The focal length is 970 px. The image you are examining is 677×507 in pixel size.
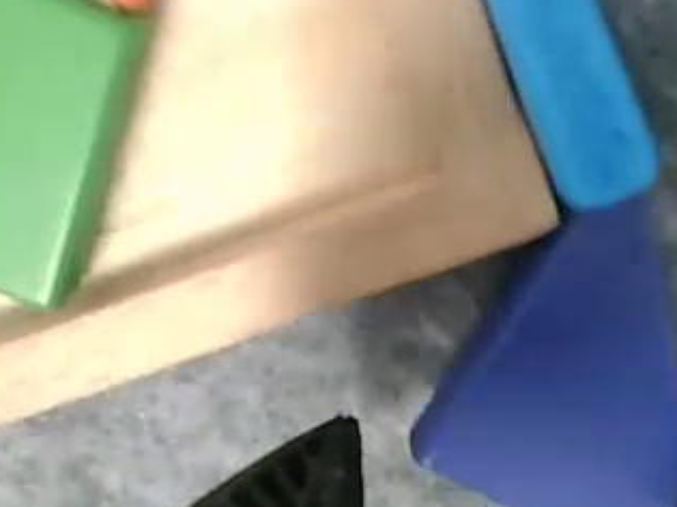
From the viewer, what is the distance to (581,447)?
0.117 m

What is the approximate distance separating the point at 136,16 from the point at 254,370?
1.87 inches

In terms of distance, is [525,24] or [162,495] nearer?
[525,24]

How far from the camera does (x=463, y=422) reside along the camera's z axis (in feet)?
0.384

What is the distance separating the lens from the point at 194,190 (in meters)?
0.119

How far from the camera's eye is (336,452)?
4.68 inches

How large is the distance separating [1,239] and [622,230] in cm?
7.2

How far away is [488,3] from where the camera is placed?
10.2cm

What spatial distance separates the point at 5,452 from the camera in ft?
0.460

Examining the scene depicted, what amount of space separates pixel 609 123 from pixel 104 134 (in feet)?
0.184

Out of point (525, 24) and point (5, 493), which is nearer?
point (525, 24)

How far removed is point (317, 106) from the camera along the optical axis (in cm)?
11.3

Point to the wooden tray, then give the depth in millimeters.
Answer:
(56, 346), 126 millimeters

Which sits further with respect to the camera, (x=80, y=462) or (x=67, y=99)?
(x=80, y=462)

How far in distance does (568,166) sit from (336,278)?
31 mm

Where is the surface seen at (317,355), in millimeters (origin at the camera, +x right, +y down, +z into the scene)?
(-3, 14, 128)

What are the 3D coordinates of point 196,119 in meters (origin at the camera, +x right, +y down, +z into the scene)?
(-0.016, -0.015, 0.116)

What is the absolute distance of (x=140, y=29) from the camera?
0.110 m
